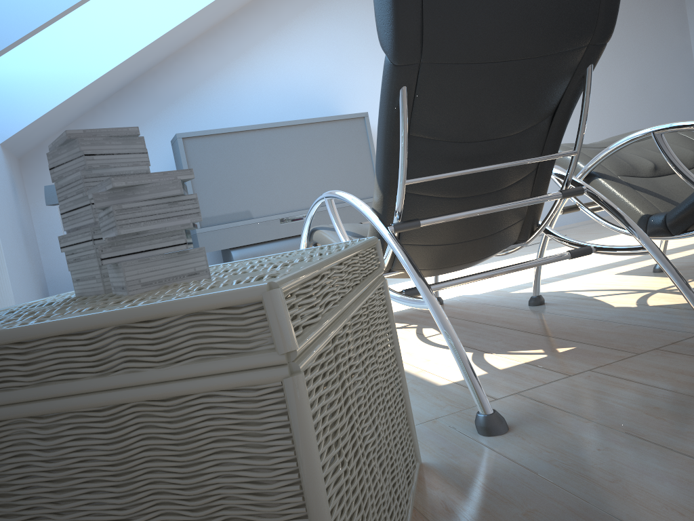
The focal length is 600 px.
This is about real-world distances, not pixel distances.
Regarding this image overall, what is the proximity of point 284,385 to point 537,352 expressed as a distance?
1600 millimetres

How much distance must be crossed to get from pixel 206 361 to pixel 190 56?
513cm

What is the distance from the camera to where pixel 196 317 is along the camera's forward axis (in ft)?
1.99

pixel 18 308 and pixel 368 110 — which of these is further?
pixel 368 110

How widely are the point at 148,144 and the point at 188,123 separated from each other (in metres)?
0.39

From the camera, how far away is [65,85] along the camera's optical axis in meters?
4.28

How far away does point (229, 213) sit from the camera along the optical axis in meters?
4.83

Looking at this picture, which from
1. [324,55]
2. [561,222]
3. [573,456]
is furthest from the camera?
[561,222]

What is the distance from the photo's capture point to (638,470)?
1.12 metres

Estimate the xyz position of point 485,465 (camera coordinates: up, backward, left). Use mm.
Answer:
(-427, -1257, -290)

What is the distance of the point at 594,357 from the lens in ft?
6.04

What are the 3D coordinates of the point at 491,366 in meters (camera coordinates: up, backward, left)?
(-0.34, -1.95, -0.47)

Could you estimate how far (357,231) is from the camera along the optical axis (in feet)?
8.13

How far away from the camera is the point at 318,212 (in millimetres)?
5126

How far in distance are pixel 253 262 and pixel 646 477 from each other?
85 cm

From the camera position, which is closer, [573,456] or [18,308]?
[18,308]

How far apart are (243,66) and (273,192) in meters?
1.28

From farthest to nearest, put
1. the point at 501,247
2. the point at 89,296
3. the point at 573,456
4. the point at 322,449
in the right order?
the point at 501,247 → the point at 573,456 → the point at 89,296 → the point at 322,449

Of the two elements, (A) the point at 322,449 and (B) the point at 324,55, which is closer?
(A) the point at 322,449

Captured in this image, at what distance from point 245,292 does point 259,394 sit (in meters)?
0.10

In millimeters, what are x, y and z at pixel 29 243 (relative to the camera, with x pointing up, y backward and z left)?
(124, -4472, 2362)

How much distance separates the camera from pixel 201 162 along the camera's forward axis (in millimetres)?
4747

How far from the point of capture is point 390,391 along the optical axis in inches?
45.9
